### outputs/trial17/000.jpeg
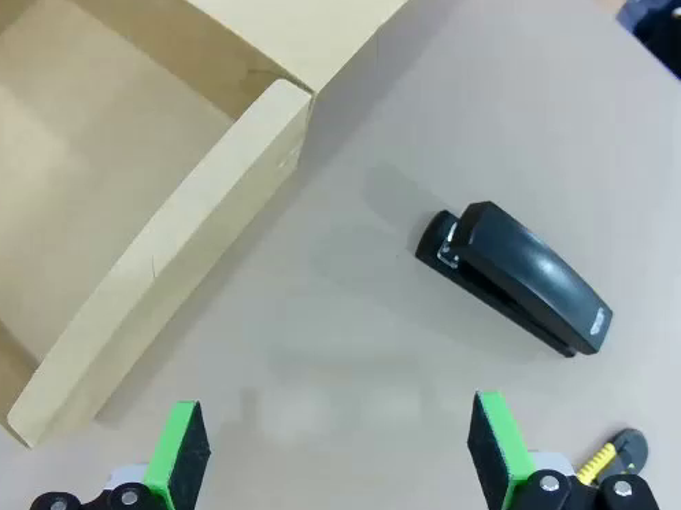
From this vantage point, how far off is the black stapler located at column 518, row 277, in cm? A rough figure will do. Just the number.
24
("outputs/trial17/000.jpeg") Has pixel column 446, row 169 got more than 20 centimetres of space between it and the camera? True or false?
True.
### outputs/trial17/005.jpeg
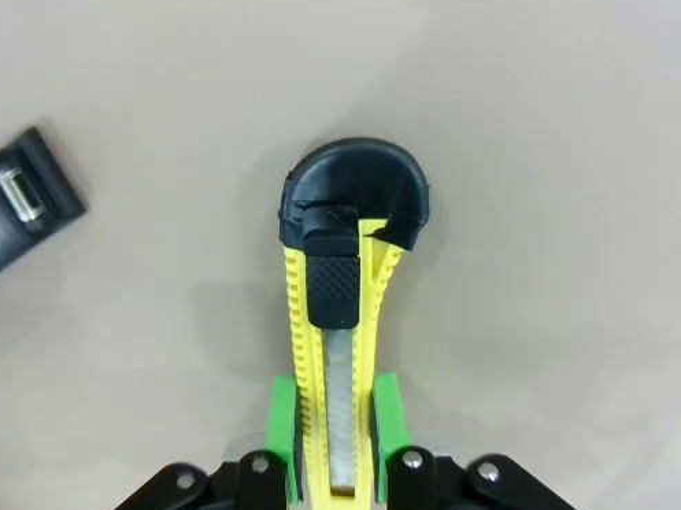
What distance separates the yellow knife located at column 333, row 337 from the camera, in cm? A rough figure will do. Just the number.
13
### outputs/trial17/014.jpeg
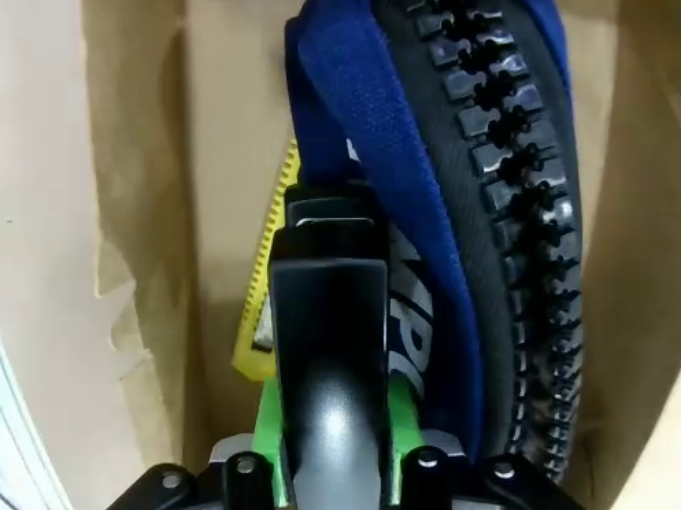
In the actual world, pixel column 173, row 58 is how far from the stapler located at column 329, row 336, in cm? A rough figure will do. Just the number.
12
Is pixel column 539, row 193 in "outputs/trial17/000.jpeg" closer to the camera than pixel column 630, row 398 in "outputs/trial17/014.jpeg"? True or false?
False.
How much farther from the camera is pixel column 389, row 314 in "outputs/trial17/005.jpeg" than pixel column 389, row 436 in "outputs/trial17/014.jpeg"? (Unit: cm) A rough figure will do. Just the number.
4
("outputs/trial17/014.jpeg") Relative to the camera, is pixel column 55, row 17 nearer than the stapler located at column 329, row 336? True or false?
False.
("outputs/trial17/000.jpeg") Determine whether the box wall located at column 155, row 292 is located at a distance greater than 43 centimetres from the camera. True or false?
False.
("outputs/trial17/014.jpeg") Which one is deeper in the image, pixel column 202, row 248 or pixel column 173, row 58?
pixel column 202, row 248
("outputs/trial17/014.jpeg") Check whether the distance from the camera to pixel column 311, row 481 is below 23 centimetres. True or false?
True.
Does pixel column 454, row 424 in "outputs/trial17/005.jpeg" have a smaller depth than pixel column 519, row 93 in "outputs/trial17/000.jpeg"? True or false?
True.
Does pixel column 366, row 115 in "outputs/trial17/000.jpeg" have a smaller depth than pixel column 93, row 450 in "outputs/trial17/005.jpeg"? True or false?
False.
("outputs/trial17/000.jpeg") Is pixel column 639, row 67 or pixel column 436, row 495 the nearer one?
pixel column 436, row 495
